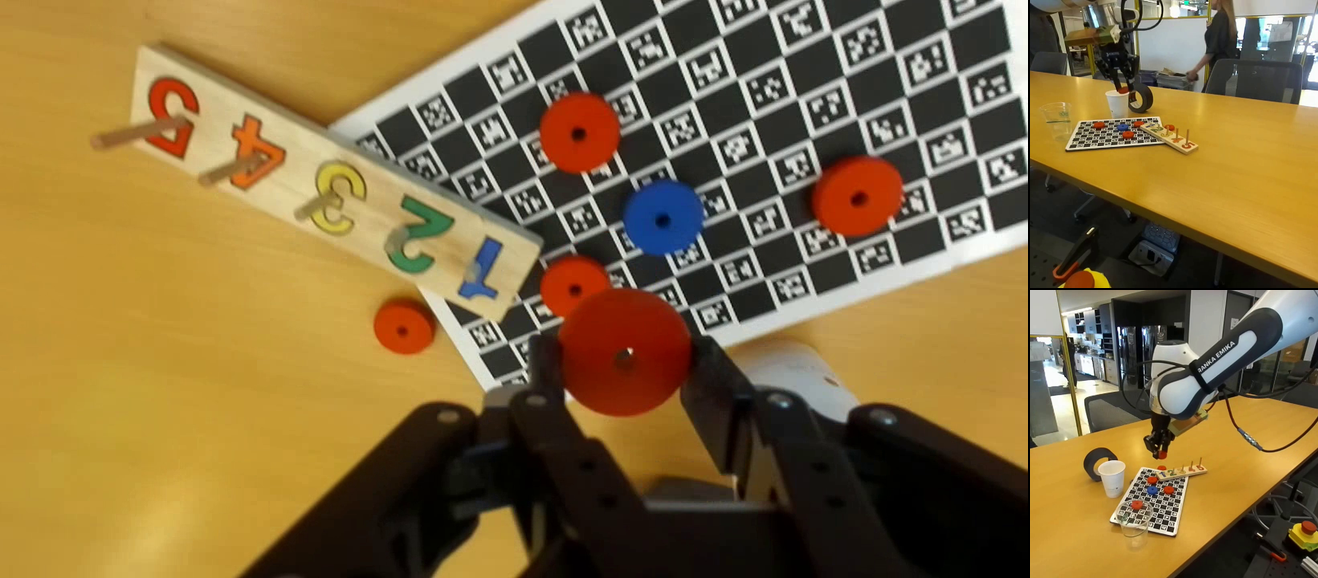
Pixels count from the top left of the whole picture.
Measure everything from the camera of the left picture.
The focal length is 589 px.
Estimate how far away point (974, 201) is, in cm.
27.0
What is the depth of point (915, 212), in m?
0.276
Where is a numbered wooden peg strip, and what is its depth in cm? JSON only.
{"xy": [296, 164], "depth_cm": 29.3}
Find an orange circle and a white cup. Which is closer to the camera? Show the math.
Orange circle: at (619, 328), depth ~ 16.1 cm
White cup: at (792, 369), depth ~ 30.8 cm
Depths: 16.1 < 30.8
Closer: orange circle
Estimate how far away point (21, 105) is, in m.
0.312
